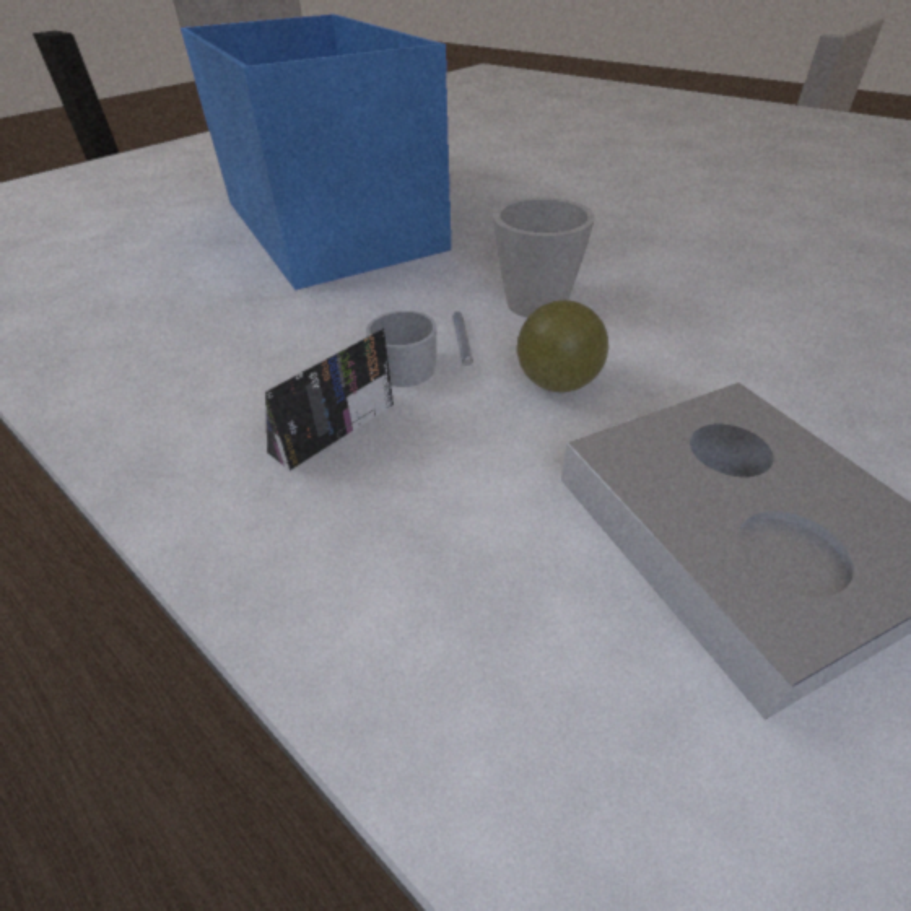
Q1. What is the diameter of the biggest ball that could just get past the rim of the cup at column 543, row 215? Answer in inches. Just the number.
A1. 2.4

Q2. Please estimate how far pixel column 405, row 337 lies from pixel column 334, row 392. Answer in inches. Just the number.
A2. 3.8

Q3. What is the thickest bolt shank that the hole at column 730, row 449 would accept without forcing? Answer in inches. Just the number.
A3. 1.6

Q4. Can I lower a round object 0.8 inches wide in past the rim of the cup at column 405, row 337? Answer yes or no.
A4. Yes

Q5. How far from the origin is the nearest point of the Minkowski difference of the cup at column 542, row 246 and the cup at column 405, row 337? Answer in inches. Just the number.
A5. 3.1

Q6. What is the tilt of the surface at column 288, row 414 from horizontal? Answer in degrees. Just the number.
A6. 90

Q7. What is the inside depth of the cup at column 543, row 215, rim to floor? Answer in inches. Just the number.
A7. 2.6

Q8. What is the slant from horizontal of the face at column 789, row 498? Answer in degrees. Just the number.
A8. 0

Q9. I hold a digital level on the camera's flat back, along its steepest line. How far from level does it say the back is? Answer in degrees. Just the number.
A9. 47

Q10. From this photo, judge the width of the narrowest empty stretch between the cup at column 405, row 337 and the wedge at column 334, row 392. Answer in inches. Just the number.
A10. 0.4

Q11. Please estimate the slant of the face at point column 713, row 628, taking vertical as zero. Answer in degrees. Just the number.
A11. 0

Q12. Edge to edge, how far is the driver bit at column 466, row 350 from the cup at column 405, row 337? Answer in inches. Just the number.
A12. 0.7

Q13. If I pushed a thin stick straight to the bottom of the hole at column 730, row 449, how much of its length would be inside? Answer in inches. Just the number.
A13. 1.0

